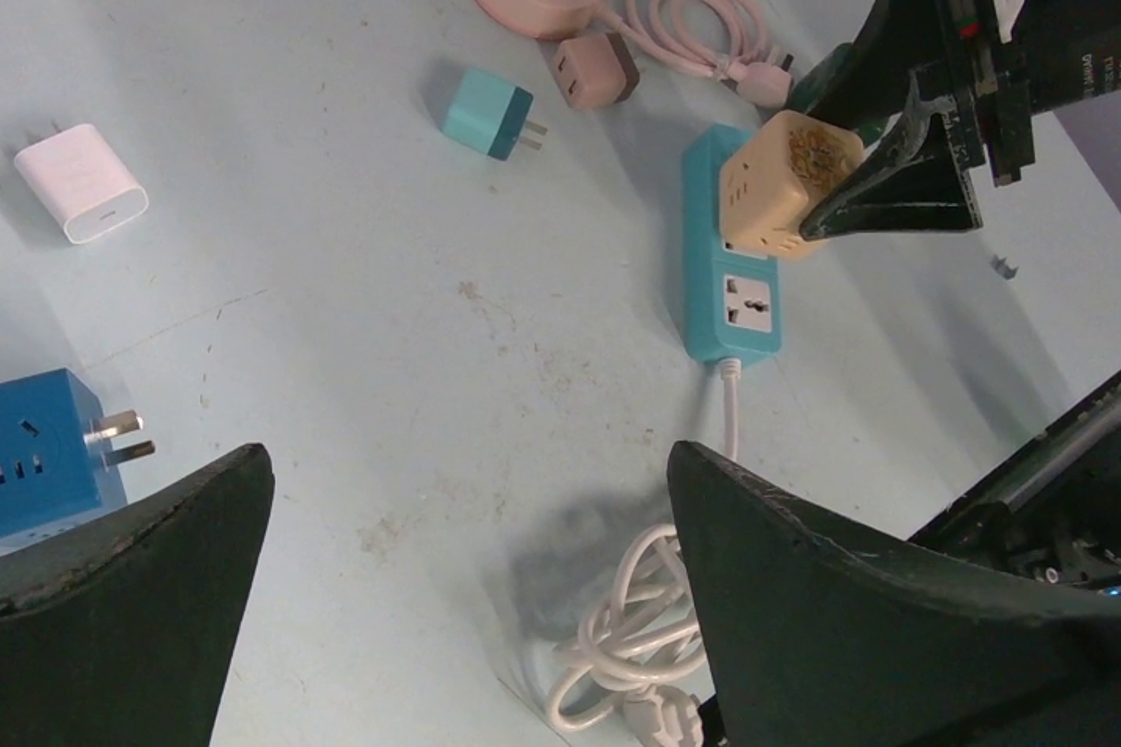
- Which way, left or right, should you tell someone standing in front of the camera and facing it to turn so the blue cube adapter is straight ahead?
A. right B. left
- A.
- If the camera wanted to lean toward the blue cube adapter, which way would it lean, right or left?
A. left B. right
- A.
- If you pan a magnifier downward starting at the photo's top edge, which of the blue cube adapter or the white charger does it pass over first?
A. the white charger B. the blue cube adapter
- A.
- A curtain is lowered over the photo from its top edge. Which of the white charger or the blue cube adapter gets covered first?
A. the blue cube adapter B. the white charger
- B.
